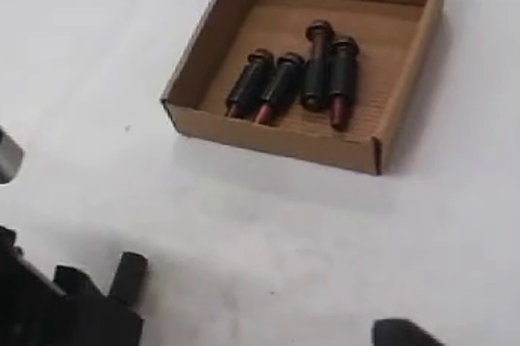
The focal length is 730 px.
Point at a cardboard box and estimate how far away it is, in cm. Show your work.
Pixel: (384, 0)
Edges: (200, 26), (418, 70)
Apparent span = sqrt((418 - 200)**2 + (70 - 26)**2) = 222 px
Actual span ~ 15.9 cm
Depth = focal length * actual span / apparent span = 730 * 15.9 / 222 = 52.3 cm
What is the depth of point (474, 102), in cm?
48.4
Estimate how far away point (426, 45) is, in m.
0.496
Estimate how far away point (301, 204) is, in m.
0.476
